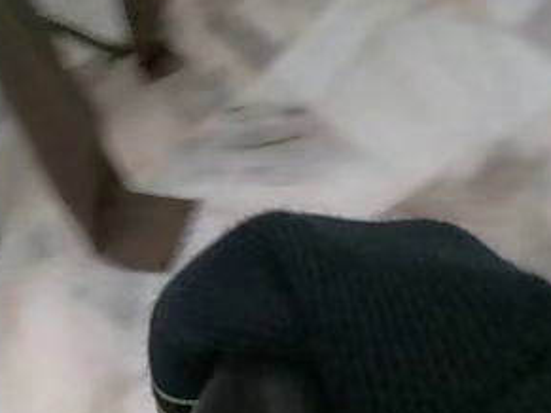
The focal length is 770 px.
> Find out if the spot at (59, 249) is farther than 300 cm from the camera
no
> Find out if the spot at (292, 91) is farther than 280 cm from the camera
no
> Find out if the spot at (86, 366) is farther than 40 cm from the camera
yes
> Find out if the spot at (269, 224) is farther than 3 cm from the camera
yes
